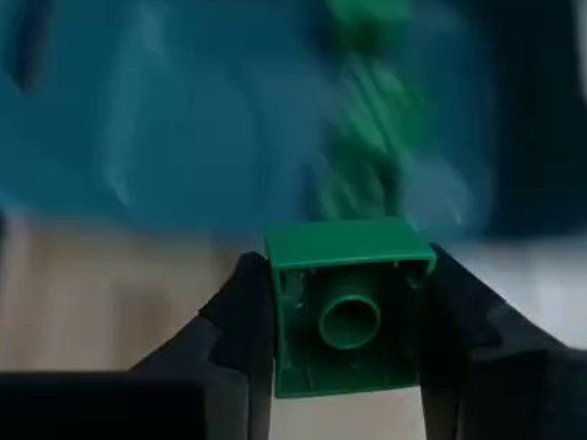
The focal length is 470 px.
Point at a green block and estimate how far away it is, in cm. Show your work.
Position in the image: (350, 265)
Opposite edges: (348, 221), (360, 391)
Span in the image = √((360 − 348)² + (391 − 221)²) = 170 px
Real span ≈ 3.3 cm
Depth = focal length × real span / span in the image = 470 × 3.3 / 170 = 9.1 cm
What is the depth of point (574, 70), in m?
0.162
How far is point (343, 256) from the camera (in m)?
0.085
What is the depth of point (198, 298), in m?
0.204
